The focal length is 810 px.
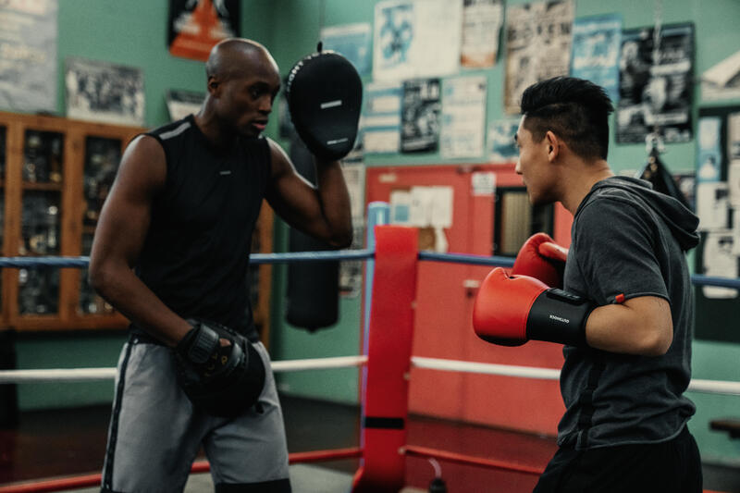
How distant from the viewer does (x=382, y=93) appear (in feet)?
19.4

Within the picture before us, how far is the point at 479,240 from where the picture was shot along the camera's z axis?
5.41 metres

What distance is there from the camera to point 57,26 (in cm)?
551

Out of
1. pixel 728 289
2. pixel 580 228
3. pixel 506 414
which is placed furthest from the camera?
pixel 506 414

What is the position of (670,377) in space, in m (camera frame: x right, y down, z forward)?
(0.48, 0.21, 1.31)

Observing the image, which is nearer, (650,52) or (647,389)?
(647,389)

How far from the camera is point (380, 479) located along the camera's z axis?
244 cm

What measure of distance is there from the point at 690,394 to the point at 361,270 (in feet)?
8.24

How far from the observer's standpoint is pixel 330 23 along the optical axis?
20.6 feet

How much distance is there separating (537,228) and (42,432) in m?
3.23

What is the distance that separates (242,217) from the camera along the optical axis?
1750mm

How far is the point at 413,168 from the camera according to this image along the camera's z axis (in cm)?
573

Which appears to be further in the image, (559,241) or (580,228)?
(559,241)

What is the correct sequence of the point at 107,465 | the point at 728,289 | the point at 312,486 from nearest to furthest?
the point at 107,465, the point at 312,486, the point at 728,289

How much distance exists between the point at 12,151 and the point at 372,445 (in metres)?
3.74

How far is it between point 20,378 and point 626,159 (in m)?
3.80

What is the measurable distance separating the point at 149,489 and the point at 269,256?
96 centimetres

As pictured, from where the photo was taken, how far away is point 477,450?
4539mm

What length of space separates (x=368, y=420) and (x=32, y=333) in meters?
3.73

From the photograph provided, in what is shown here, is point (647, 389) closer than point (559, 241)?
Yes

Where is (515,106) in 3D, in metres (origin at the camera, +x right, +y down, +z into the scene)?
(0.93, -0.90, 5.22)

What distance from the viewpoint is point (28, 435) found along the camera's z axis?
15.4 feet

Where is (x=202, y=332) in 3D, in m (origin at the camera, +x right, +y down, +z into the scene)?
(-0.33, 0.17, 1.59)
